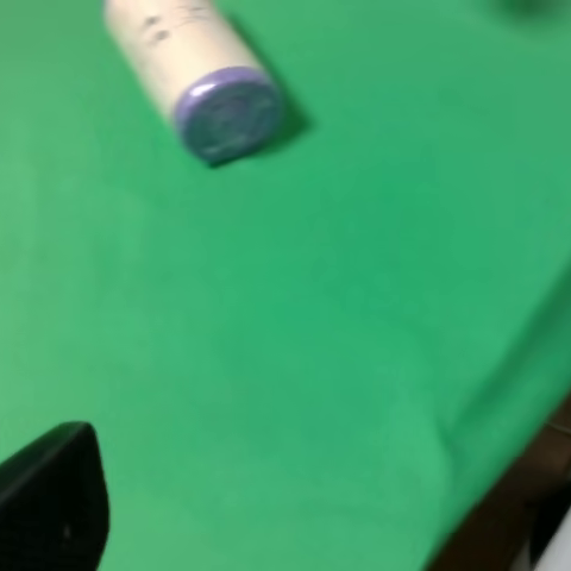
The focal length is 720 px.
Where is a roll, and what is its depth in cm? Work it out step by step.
Position in the image: (200, 74)
Endpoints: (150, 96), (236, 34)
Span in pixels = sqrt((236 - 150)^2 + (96 - 34)^2) = 106 px
Actual span: about 6.2 cm
Depth = focal length * actual span / span in pixels = 720 * 6.2 / 106 = 42.1 cm
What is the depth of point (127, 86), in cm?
46.9
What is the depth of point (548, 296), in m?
0.406
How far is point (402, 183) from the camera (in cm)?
43.9
